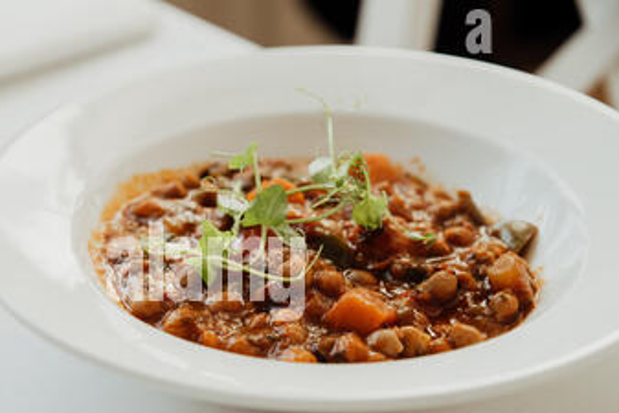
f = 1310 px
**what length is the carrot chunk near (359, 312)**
2.2 centimeters.

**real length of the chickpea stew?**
15.0 centimeters.

